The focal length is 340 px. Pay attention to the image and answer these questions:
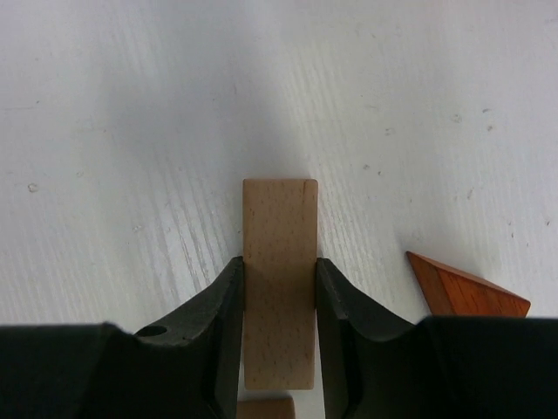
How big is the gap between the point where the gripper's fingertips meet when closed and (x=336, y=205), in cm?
3.2

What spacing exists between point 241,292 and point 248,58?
3.76 inches

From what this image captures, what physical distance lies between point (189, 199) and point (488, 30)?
0.147m

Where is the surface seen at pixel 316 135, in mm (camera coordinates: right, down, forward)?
(13, -34, 146)

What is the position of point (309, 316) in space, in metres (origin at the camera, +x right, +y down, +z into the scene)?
(0.009, 0.041, 0.137)

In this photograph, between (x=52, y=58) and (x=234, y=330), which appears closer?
(x=234, y=330)

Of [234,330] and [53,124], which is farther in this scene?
[53,124]

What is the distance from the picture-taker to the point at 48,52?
136 millimetres

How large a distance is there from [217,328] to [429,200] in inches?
4.48

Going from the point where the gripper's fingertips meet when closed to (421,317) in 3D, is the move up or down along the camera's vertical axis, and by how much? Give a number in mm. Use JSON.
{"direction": "down", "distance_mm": 29}

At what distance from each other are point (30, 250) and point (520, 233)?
21.7cm

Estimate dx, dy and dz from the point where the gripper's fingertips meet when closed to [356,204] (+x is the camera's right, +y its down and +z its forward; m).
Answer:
(0.032, -0.022, 0.001)

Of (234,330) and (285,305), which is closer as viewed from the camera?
(234,330)

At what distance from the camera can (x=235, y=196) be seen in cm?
14.7

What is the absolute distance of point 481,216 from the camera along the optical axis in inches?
6.04

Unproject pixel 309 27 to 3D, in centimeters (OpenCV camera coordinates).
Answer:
(1.0, -7.7, 14.1)

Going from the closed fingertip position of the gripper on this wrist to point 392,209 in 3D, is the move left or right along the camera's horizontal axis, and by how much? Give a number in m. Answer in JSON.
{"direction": "right", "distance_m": 0.048}

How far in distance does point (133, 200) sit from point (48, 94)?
0.177 ft

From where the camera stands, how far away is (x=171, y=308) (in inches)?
5.95

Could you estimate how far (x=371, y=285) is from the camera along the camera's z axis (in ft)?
0.508

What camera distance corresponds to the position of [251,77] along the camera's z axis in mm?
142

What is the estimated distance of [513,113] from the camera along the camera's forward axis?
14.9cm

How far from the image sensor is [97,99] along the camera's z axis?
139 mm

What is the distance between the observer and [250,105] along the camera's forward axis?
0.470 ft

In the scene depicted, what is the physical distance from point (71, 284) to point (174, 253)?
4.7cm
